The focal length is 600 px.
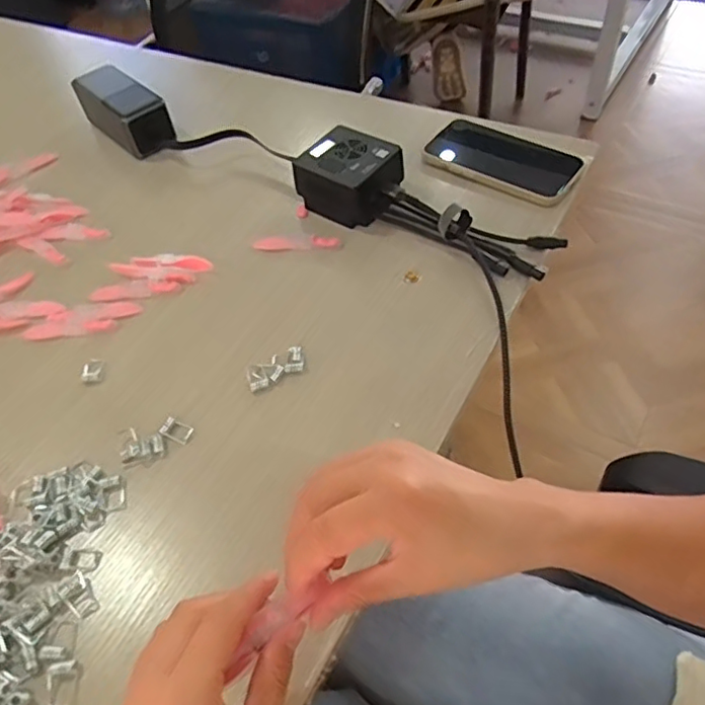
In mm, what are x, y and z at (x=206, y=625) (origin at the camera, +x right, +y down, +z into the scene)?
(-62, 115, 253)

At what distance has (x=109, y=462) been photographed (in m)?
0.419

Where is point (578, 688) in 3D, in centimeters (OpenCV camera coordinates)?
(15.5, 23.0, 41.0)

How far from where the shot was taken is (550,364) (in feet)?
4.404

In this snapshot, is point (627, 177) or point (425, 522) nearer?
point (425, 522)

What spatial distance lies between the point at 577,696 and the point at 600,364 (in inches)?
41.17

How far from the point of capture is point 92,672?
1.110 ft

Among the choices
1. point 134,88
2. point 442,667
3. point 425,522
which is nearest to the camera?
point 425,522

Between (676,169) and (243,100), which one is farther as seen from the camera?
(676,169)

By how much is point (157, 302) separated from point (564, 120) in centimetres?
173.1

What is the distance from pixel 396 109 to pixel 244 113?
21.5 cm

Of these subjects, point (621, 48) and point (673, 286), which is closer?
point (673, 286)

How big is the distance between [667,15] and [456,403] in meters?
2.431

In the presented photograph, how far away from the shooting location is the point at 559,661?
411 millimetres

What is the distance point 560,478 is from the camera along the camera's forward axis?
1.209 metres

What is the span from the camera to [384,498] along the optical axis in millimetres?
252

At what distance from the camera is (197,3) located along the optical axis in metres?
1.599

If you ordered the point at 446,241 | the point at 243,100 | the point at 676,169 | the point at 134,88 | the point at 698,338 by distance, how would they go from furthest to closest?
the point at 676,169
the point at 698,338
the point at 243,100
the point at 134,88
the point at 446,241

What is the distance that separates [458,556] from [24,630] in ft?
0.862

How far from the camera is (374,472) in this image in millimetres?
264

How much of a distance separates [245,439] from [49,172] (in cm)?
41.9

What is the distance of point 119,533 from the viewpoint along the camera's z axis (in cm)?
39.0

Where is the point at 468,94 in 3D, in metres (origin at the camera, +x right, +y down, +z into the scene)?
(0.364, -0.809, 1.881)
